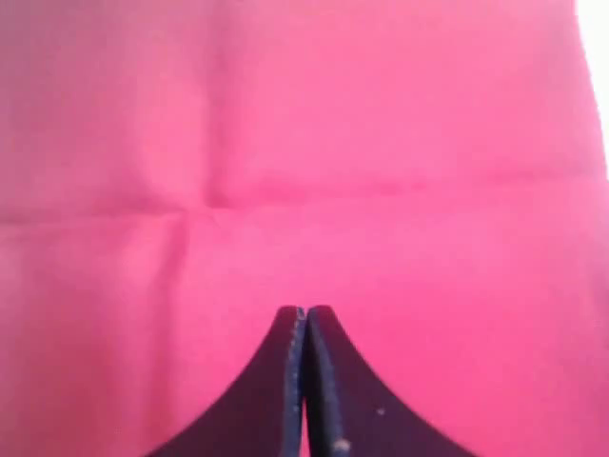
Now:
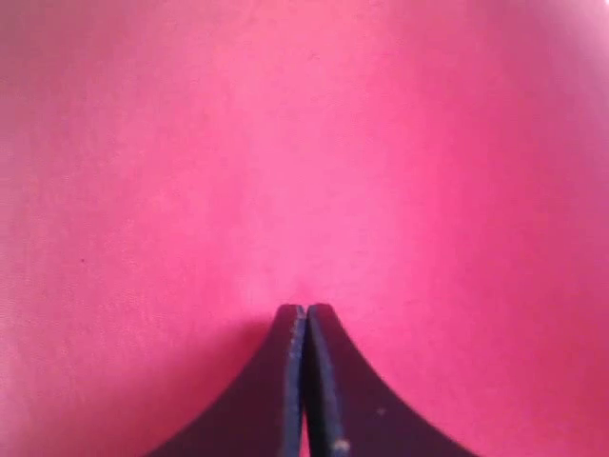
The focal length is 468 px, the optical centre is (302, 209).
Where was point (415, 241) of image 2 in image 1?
[363, 121]
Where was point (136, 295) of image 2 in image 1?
[199, 113]
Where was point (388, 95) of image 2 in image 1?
[355, 38]
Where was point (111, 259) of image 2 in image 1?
[184, 88]
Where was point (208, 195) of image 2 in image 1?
[247, 66]
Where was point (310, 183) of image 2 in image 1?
[307, 75]
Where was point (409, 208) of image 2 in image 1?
[361, 103]
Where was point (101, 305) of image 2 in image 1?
[176, 113]
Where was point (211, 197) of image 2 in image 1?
[248, 68]
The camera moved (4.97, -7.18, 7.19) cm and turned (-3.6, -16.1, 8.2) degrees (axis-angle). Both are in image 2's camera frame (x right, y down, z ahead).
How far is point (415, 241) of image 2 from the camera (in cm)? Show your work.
Match in image 1: (363, 121)
Lens distortion: small
Corrected for the turn = (363, 121) rotated by (3.6, 16.1, -8.2) degrees = (490, 63)
Parallax in y = 63 - 241 = -178 px
Pixels from centre = 63 - 209 = -146 px
Depth = (focal length · move down - pixels from centre · move ahead) / parallax = (468 · (-7.18) - (-146) · 7.19) / (-178) = (-3360.24 - (-1049.74)) / (-178) = -2310.5 / (-178) = 13.0 cm
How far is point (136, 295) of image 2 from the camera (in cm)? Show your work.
Match in image 1: (199, 113)
Lens distortion: small
Corrected for the turn = (199, 113) rotated by (3.6, 16.1, -8.2) degrees = (317, 91)
Parallax in y = 91 - 295 = -204 px
Pixels from centre = 91 - 209 = -118 px
Depth = (focal length · move down - pixels from centre · move ahead) / parallax = (468 · (-7.18) - (-118) · 7.19) / (-204) = (-3360.24 - (-848.42)) / (-204) = -2511.82 / (-204) = 12.3 cm
